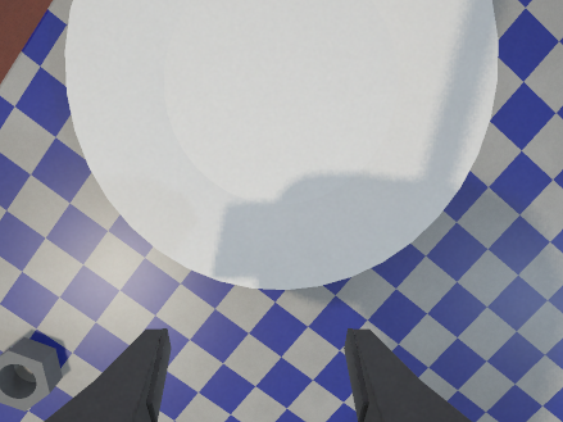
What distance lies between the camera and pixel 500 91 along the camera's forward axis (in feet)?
0.766

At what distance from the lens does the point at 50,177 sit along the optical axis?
0.737 feet

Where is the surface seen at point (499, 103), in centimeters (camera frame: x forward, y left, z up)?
(23.4, -11.0, 5.4)

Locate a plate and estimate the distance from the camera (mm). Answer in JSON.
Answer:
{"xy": [281, 96], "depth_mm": 223}

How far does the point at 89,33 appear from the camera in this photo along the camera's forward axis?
203mm

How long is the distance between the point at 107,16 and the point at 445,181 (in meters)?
0.178

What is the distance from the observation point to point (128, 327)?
0.240 meters

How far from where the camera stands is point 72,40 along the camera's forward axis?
202mm

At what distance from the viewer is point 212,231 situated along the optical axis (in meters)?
0.223

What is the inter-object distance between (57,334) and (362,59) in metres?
0.220

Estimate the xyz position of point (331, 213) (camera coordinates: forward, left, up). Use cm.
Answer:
(22.9, -2.6, -0.2)

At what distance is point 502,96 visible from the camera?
0.767 ft

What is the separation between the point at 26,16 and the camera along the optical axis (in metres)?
1.055

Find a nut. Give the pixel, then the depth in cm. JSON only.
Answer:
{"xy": [17, 386], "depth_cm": 23.3}
